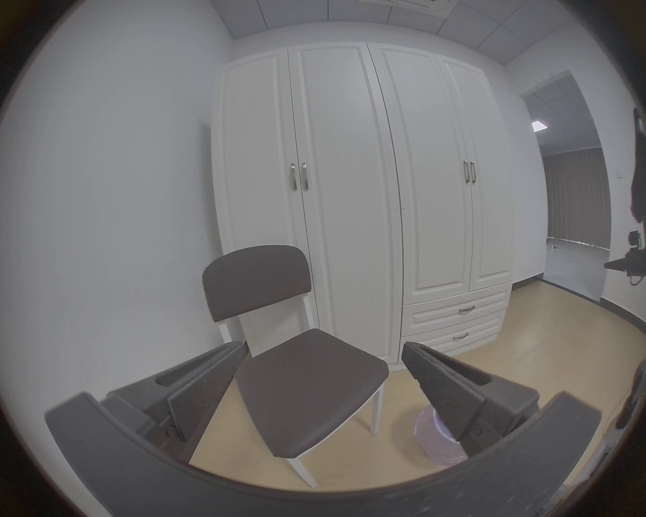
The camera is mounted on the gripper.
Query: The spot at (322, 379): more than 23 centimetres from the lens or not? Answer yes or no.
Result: Yes
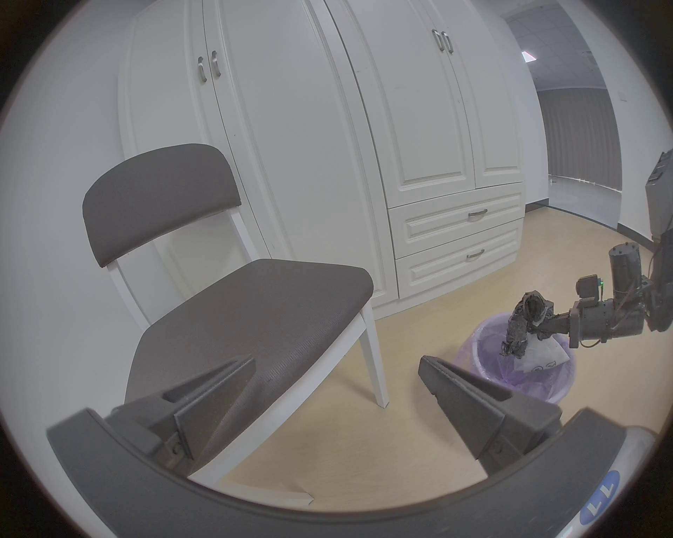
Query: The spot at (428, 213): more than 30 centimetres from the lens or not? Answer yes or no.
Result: Yes
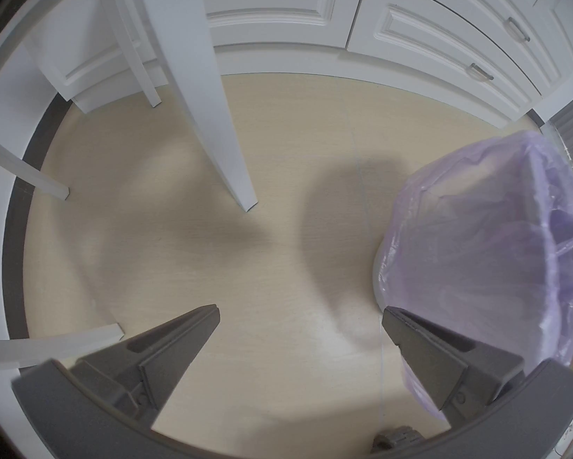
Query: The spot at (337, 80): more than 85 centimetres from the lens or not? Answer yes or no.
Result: No
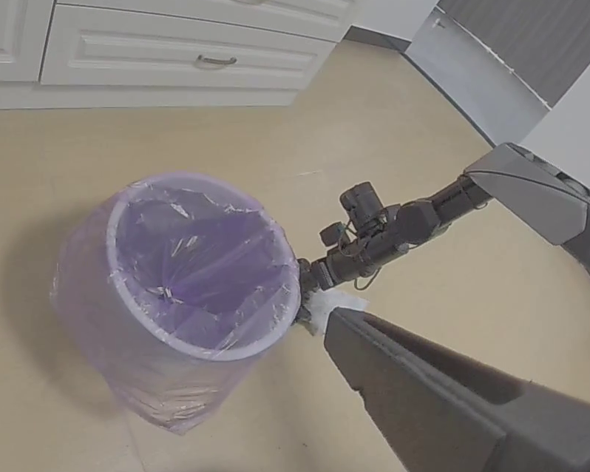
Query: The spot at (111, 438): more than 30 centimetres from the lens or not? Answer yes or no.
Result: Yes
